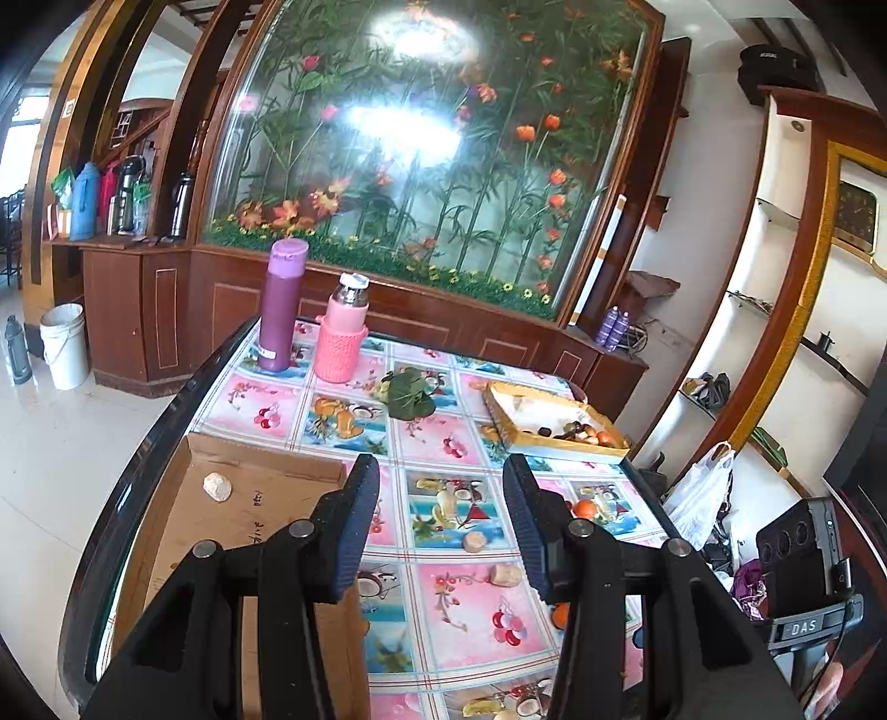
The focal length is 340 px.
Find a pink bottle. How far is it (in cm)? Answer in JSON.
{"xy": [341, 338], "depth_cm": 54.6}
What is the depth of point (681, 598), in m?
0.05
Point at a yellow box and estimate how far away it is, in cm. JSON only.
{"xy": [554, 416], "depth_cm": 74.6}
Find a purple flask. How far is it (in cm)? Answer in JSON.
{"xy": [281, 305], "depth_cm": 50.5}
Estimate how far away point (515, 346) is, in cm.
167.4
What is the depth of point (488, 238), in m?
1.49
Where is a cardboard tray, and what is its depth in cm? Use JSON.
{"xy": [249, 498], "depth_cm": 32.2}
